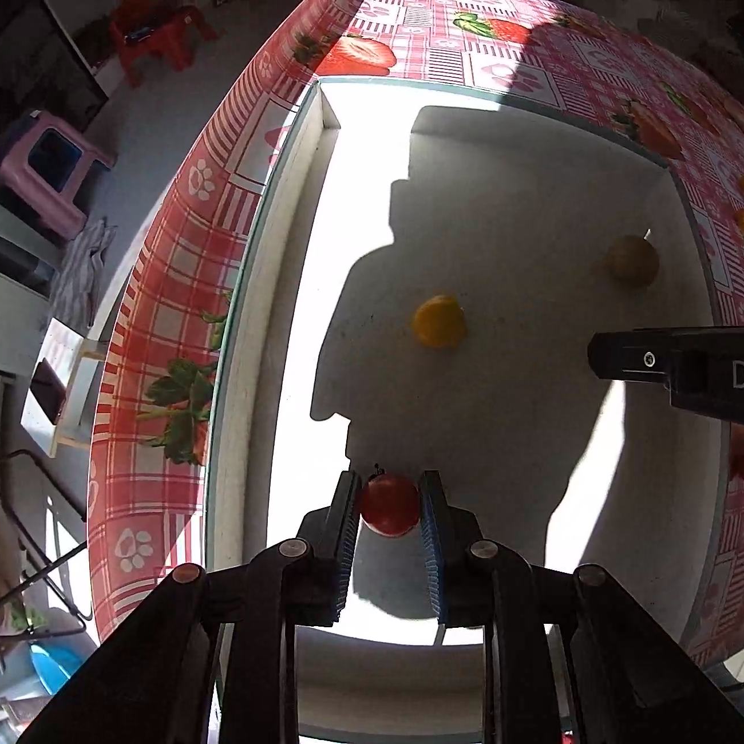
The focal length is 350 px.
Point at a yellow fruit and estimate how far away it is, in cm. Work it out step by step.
Location: (439, 324)
Endpoints: (413, 329), (464, 316)
Size in pixels = sqrt((464 - 413)**2 + (329 - 316)**2) = 53 px
True size ~ 1.9 cm
Distance = focal length * true size / size in pixels = 350 * 1.9 / 53 = 12.5 cm
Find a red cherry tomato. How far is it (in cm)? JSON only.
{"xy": [388, 502], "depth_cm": 11.5}
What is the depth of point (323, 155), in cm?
15.2
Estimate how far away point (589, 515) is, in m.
0.129
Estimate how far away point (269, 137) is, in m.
0.142
